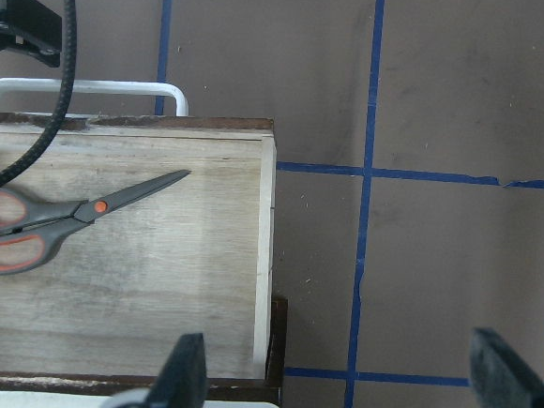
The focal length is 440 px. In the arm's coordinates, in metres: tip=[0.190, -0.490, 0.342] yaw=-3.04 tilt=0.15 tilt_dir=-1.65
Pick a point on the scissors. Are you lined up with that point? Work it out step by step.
Scissors: at (34, 227)
Going straight down, the gripper lands at: (308, 246)
Gap right in the picture ≈ -0.241 m
Gap up in the picture ≈ 0.036 m
Picture right, in the arm's axes = (cos(yaw), sin(yaw)) = (cos(-3.04), sin(-3.04)) = (-0.995, -0.101)
Picture up, in the arm's axes = (-sin(yaw), cos(yaw)) = (0.101, -0.995)
Move = gap right × picture right + gap up × picture up = -0.241 × (-0.995, -0.101) + 0.036 × (0.101, -0.995) = (0.243, -0.011) m
Target = tip + move = (0.190, -0.490) + (0.243, -0.011) = (0.433, -0.501) m
Length of the move = √(0.243² + (-0.011)²) = 0.243 m
Lined up (within 0.02 m)? 0.243 ≥ 0.02, so no
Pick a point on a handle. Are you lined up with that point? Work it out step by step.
Handle: at (25, 250)
Going straight down, the gripper lands at: (308, 246)
Gap right in the picture ≈ -0.250 m
Gap up in the picture ≈ 0.015 m
Picture right, in the arm's axes = (cos(yaw), sin(yaw)) = (cos(-3.04), sin(-3.04)) = (-0.995, -0.101)
Picture up, in the arm's axes = (-sin(yaw), cos(yaw)) = (0.101, -0.995)
Move = gap right × picture right + gap up × picture up = -0.250 × (-0.995, -0.101) + 0.015 × (0.101, -0.995) = (0.250, 0.010) m
Target = tip + move = (0.190, -0.490) + (0.250, 0.010) = (0.440, -0.480) m
Length of the move = √(0.250² + 0.010²) = 0.250 m
Lined up (within 0.02 m)? 0.250 ≥ 0.02, so no
